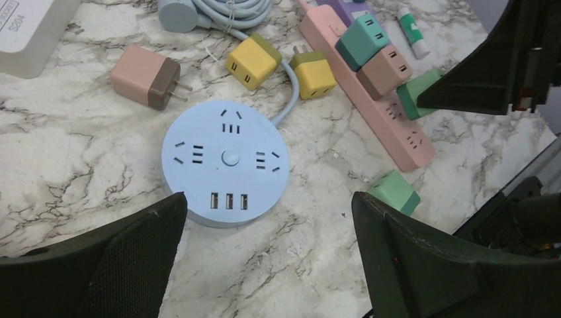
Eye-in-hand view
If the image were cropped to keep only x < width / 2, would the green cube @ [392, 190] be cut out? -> Yes.
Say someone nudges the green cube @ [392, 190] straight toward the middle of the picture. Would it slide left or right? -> Left.
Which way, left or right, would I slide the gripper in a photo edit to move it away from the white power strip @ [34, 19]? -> Right.
